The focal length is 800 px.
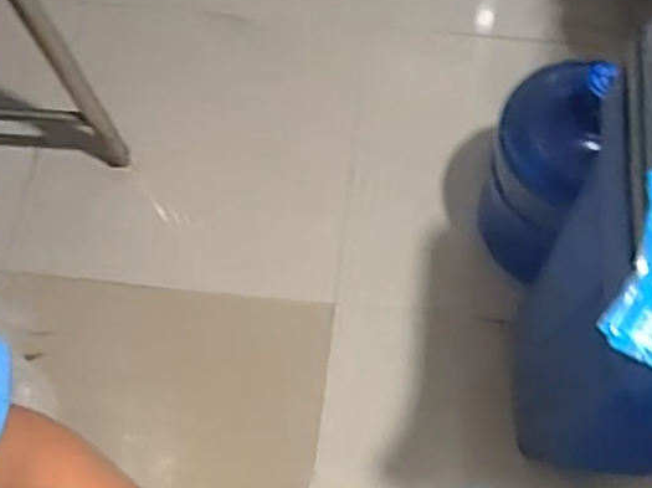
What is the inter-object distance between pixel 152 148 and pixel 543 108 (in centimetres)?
89.9

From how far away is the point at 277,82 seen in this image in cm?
171.1

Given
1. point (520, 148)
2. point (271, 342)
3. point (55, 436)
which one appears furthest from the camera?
point (271, 342)

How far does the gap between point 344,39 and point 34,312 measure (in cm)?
80.9

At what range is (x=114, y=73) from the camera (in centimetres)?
169.5

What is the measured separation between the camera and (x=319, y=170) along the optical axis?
1.704m

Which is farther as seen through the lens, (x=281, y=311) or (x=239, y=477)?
(x=281, y=311)

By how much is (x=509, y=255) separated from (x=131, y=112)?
84.7 centimetres

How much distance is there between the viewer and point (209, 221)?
1705mm

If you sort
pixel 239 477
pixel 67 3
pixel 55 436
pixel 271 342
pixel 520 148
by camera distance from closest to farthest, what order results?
pixel 55 436 < pixel 520 148 < pixel 239 477 < pixel 271 342 < pixel 67 3

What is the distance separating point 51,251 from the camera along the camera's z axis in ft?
5.473

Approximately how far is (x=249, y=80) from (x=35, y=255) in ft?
1.830

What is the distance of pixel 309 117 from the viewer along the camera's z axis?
5.611 feet

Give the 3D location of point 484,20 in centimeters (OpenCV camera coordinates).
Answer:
(38.6, -54.4, 191.0)

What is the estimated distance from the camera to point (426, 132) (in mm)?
1624

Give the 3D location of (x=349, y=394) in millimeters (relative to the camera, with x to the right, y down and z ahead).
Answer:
(44, 271, 1472)

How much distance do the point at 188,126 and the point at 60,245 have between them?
1.158ft

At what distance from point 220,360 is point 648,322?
2.990ft

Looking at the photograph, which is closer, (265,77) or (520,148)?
(520,148)

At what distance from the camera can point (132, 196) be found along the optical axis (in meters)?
1.680

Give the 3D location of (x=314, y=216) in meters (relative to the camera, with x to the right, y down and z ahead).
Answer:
(-0.023, -0.057, 1.676)

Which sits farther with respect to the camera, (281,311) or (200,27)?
(200,27)

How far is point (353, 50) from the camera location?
1681 millimetres
